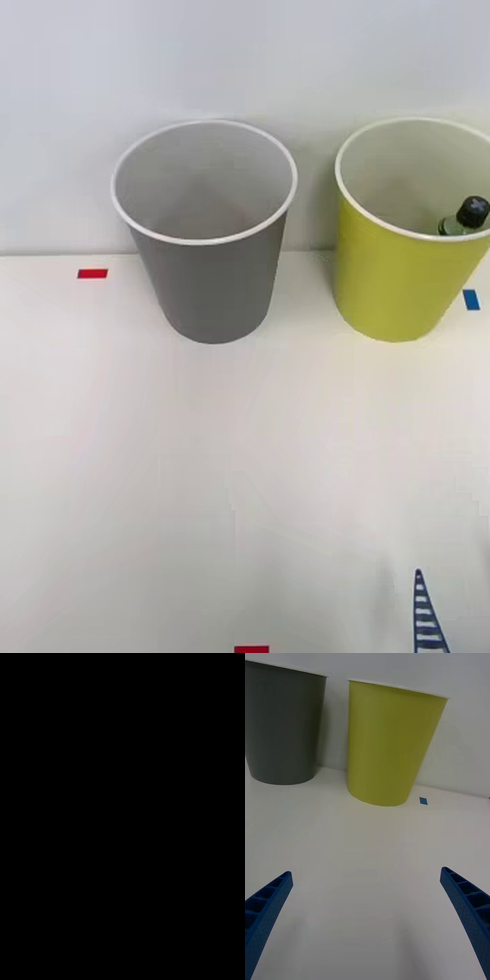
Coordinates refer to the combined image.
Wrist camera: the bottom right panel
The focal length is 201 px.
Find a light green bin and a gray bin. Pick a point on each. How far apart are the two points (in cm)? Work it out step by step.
Light green bin: pixel (390, 745), depth ≈ 37.9 cm
Gray bin: pixel (283, 730), depth ≈ 39.9 cm
Gap across the image ≈ 21.6 cm
Depth gap = 39.9 - 37.9 = 2.0 cm
Total distance = √(gap across the image² + depth gap²) = √(21.6² + 2.0²) = 21.7 cm
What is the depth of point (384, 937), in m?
0.214
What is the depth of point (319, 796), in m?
0.450
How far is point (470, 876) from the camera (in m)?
0.314
